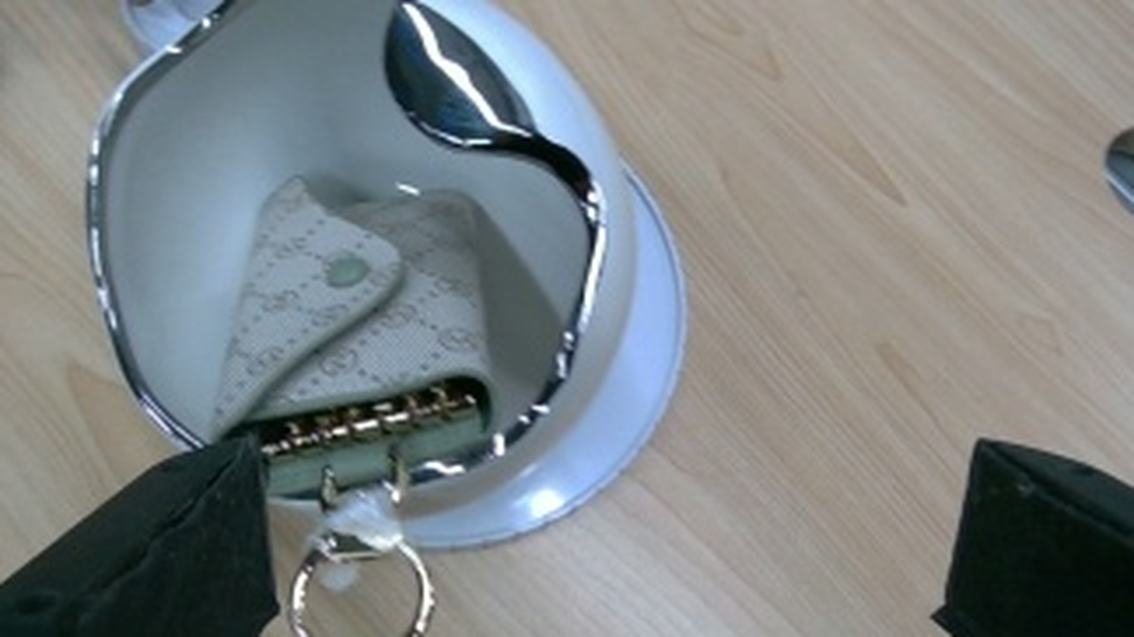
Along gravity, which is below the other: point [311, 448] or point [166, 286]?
Point [166, 286].
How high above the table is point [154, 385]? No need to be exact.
3 in.
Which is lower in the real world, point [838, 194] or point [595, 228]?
Point [838, 194].
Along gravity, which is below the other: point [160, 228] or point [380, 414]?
Point [160, 228].
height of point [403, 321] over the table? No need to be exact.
3 in.
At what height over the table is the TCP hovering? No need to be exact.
6 in.
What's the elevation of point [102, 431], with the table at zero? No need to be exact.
0 in.
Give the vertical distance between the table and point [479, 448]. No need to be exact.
4 in.
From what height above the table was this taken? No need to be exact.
10 in.
